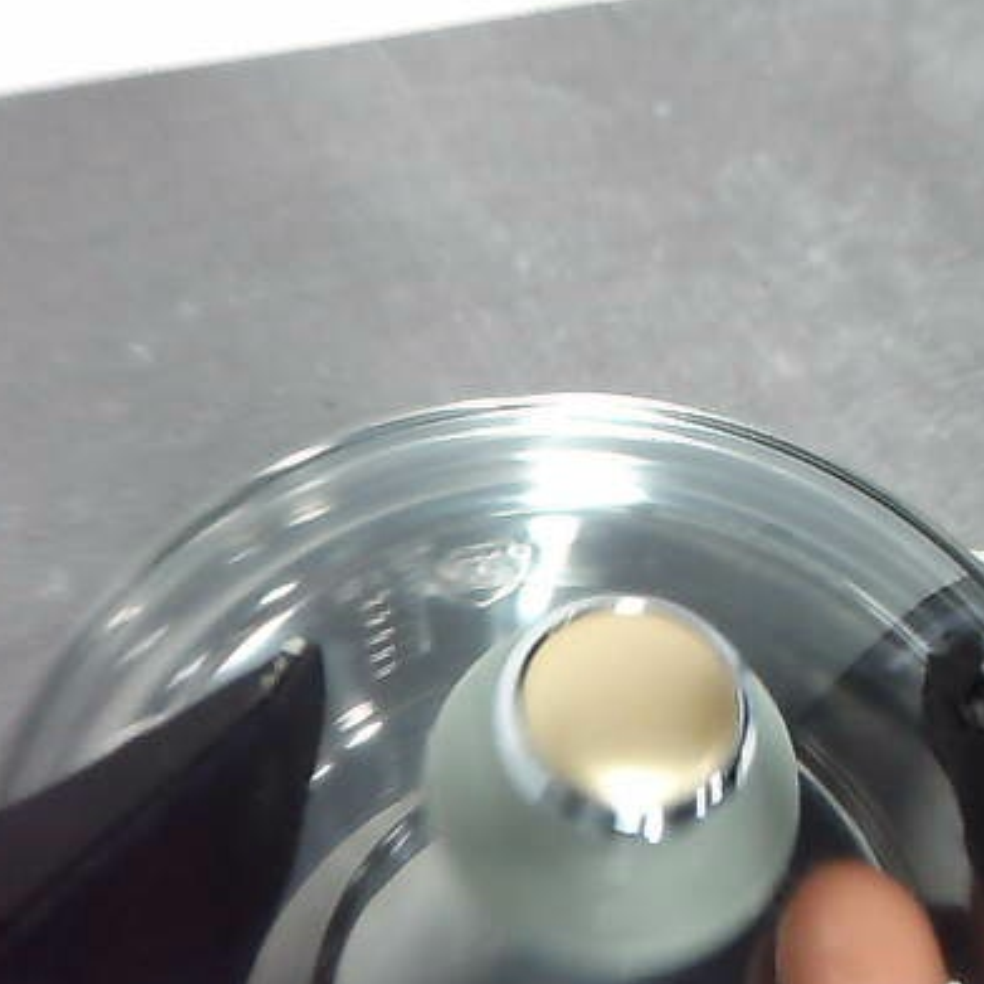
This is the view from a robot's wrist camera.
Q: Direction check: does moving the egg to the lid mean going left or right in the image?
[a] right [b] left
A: [b] left
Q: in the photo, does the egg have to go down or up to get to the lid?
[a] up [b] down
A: [a] up
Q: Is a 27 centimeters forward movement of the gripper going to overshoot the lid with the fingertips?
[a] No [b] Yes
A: [b] Yes
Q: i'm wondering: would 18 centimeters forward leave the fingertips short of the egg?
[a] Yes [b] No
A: [b] No
